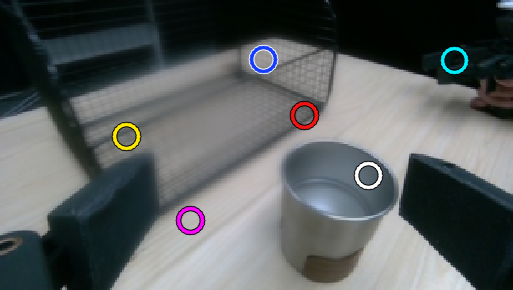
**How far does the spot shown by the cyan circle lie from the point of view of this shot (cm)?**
42.0

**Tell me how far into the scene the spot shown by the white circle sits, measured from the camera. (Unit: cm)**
20.7

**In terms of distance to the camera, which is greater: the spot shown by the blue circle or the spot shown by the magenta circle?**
spot shown by the blue circle

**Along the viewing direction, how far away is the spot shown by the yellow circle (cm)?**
35.0

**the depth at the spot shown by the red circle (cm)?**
40.3

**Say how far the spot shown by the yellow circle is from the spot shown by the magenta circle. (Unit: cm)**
17.2

